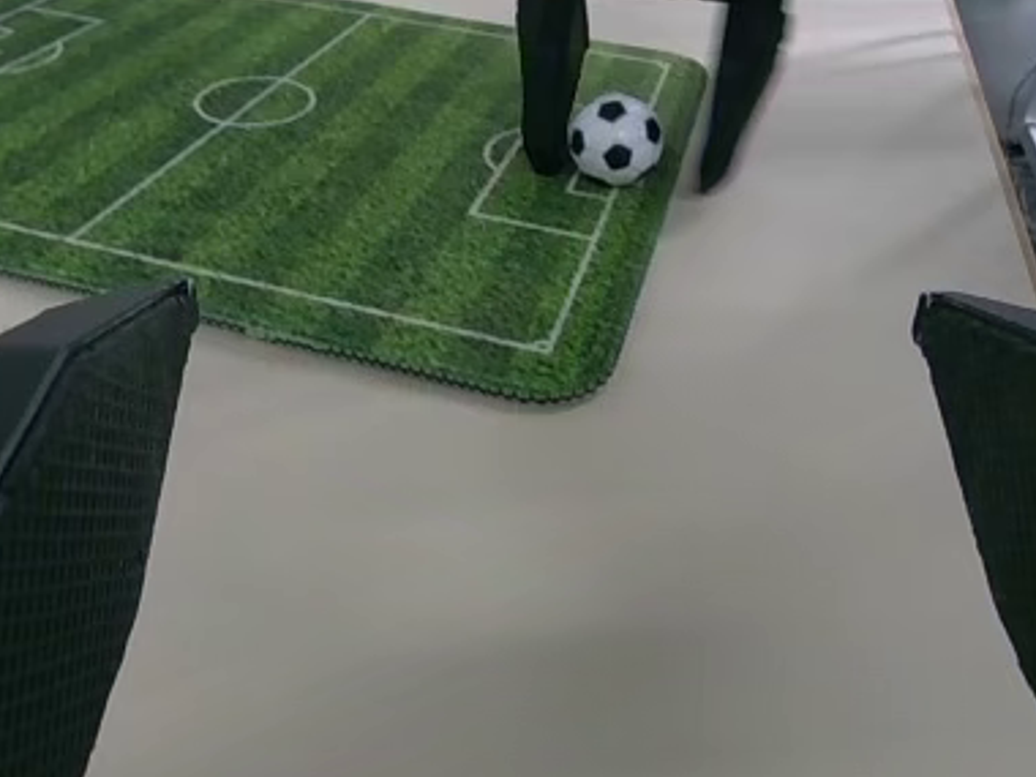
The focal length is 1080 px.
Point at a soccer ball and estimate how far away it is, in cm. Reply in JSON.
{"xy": [614, 140], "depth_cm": 26.6}
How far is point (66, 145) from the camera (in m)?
0.27
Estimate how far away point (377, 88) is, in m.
0.32
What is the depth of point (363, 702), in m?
0.14
